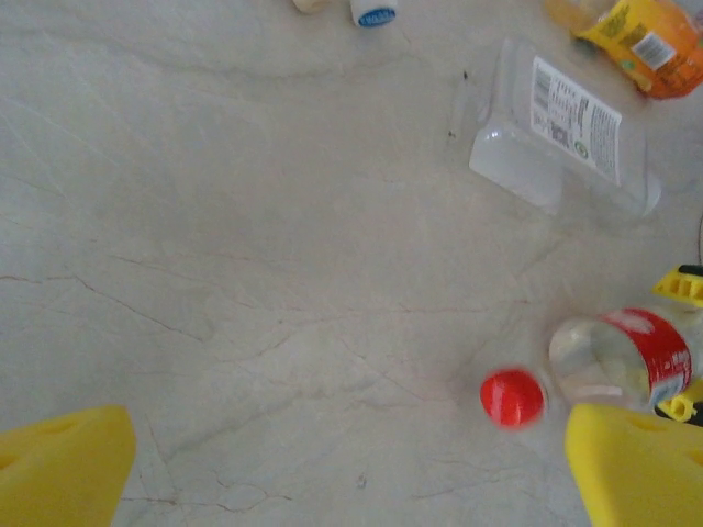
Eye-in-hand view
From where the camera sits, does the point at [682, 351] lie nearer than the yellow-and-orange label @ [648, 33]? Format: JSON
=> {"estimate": true}
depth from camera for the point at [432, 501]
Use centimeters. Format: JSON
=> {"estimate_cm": 22.7}
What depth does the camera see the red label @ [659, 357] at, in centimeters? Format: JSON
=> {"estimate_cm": 23.7}
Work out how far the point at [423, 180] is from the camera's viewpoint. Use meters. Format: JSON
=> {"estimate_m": 0.277}
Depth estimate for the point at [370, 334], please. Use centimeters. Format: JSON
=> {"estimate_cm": 23.5}
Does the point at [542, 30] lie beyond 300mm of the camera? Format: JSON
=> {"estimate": true}
